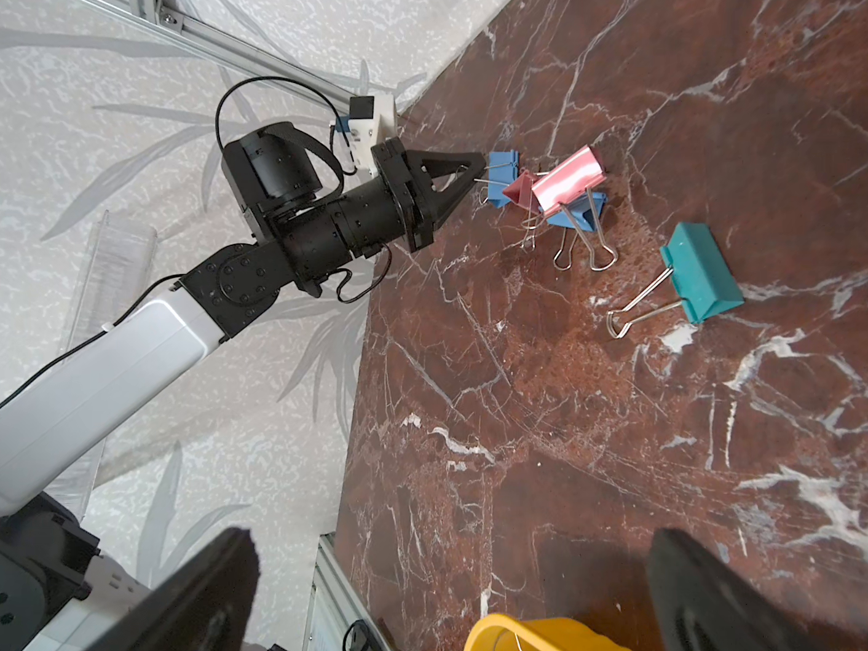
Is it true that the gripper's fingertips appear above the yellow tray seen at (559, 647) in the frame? yes
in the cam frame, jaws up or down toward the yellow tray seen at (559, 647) down
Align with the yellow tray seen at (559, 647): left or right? right
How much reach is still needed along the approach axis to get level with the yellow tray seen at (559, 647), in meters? approximately 0.058 metres
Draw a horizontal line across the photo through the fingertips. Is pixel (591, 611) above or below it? below
